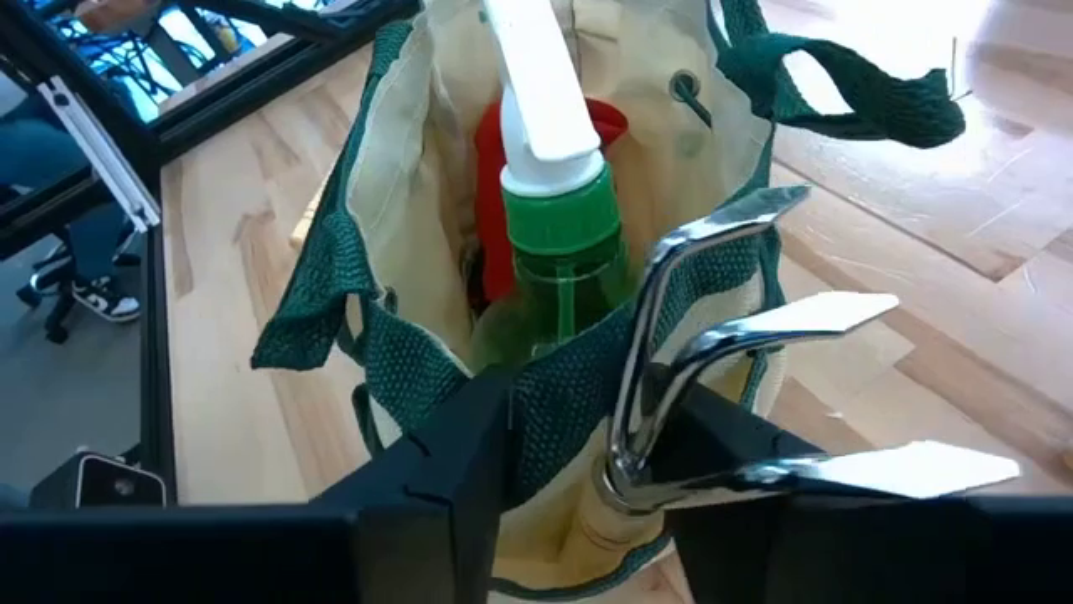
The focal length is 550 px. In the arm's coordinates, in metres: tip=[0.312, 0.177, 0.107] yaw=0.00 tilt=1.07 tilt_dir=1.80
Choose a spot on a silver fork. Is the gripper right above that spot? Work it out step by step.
Silver fork: at (788, 319)
Going straight down, the gripper lands at: (685, 538)
Offset right in the image ≈ 0.037 m
Offset up in the image ≈ -0.010 m, after correcting for the viewing angle (in raw pixels, the point is above the landing spot)
Image right, in the arm's axes = (cos(yaw), sin(yaw)) = (cos(0.00), sin(0.00)) = (1.000, 0.000)
Image up, in the arm's axes = (-sin(yaw), cos(yaw)) = (0.000, 1.000)
Move = offset right × image right + offset up × image up = 0.037 × (1.000, 0.000) + (-0.010) × (0.000, 1.000) = (0.037, -0.010) m
New position = tip + move = (0.312, 0.177) + (0.037, -0.010) = (0.349, 0.167) m
Length of the move = √(0.037² + (-0.010)²) = 0.038 m
Lined up (within 0.02 m)? 0.038 ≥ 0.02, so no
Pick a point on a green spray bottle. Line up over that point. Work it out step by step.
Green spray bottle: at (562, 237)
Going straight down, the gripper lands at: (685, 538)
Offset right in the image ≈ 0.002 m
Offset up in the image ≈ 0.026 m
Image right, in the arm's axes = (cos(yaw), sin(yaw)) = (cos(0.00), sin(0.00)) = (1.000, 0.000)
Image up, in the arm's axes = (-sin(yaw), cos(yaw)) = (0.000, 1.000)
Move = offset right × image right + offset up × image up = 0.002 × (1.000, 0.000) + 0.026 × (0.000, 1.000) = (0.002, 0.026) m
New position = tip + move = (0.312, 0.177) + (0.002, 0.026) = (0.314, 0.203) m
Length of the move = √(0.002² + 0.026²) = 0.026 m
Lined up already (within 0.02 m)? 0.026 ≥ 0.02, so no
